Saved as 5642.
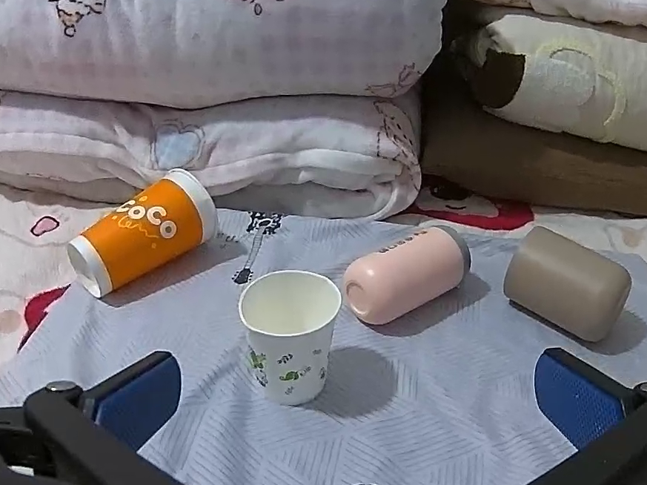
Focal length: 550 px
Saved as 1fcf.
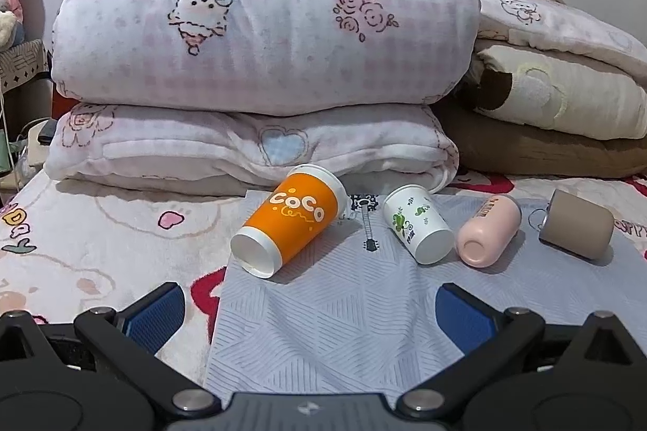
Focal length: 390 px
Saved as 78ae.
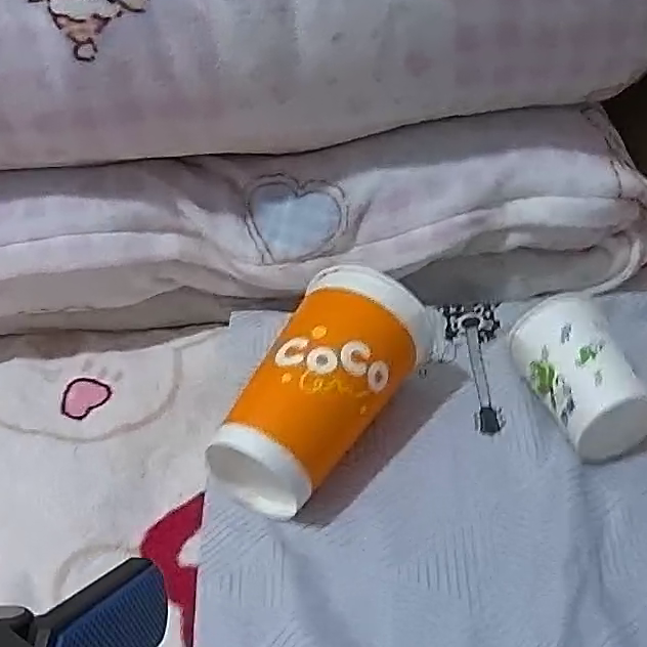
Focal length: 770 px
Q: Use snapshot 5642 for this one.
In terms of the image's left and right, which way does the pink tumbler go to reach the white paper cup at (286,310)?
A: Left.
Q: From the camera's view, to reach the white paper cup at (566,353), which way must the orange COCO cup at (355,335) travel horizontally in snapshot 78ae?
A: Right.
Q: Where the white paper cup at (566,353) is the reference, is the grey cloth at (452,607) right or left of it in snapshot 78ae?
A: Left.
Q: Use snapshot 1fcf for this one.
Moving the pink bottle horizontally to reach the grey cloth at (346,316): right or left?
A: Left.
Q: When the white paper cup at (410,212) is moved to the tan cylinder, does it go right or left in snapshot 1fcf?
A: Right.
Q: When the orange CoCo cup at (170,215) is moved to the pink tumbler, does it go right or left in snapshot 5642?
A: Right.
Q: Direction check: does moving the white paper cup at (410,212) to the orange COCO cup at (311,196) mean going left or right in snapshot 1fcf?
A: Left.
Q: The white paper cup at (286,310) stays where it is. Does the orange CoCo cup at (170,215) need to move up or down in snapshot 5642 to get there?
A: Down.
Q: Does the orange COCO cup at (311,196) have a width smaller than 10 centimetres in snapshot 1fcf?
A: Yes.
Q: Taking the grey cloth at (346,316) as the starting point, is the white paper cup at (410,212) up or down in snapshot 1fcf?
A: Up.
